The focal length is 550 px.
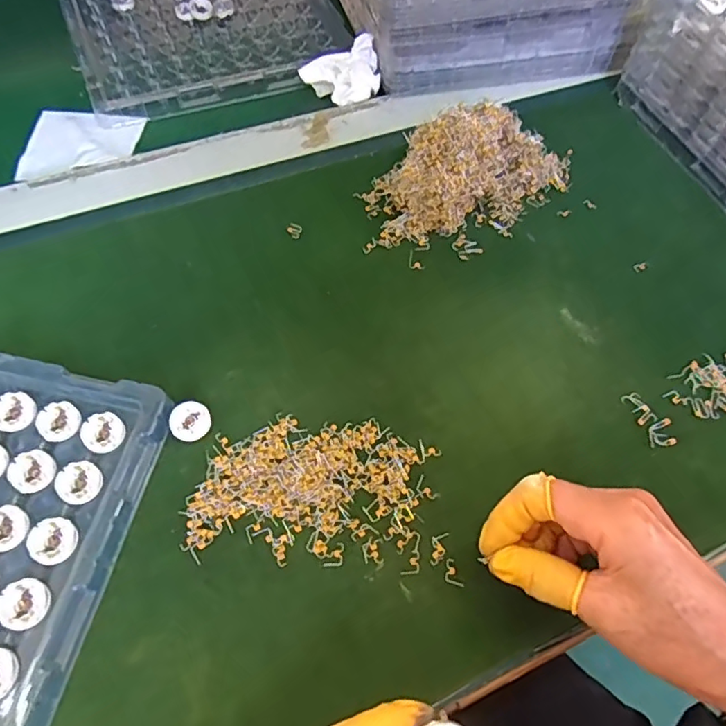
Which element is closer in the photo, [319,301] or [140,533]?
[140,533]

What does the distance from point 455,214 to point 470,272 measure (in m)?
0.05

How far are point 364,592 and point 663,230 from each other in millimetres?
359

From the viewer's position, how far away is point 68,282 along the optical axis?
1.249 ft

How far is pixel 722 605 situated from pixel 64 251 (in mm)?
439

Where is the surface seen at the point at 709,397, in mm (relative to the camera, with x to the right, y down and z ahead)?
(231, 23, 367)

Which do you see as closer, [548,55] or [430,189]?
[430,189]

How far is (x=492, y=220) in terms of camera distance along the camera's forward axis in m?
0.43

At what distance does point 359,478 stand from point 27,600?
18.1cm

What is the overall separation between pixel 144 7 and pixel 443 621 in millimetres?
641

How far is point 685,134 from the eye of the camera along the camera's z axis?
467 mm

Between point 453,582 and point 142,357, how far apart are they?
9.23 inches

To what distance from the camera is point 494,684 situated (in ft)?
0.93

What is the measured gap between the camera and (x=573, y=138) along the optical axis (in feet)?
1.58

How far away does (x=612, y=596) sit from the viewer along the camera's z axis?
24.2 centimetres

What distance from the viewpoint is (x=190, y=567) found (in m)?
0.30

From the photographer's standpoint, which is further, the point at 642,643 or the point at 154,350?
the point at 154,350

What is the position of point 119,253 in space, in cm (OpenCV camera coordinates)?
(-17.5, -7.9, 39.7)

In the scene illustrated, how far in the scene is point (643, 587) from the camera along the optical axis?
234mm

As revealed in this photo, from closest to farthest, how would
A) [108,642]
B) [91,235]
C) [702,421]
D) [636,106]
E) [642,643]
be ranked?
[642,643] → [108,642] → [702,421] → [91,235] → [636,106]

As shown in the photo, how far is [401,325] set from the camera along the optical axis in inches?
15.12

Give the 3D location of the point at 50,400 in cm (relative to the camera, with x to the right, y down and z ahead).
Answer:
(-18.8, 2.3, 33.2)

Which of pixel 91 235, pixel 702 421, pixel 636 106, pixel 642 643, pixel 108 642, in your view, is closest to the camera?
pixel 642 643
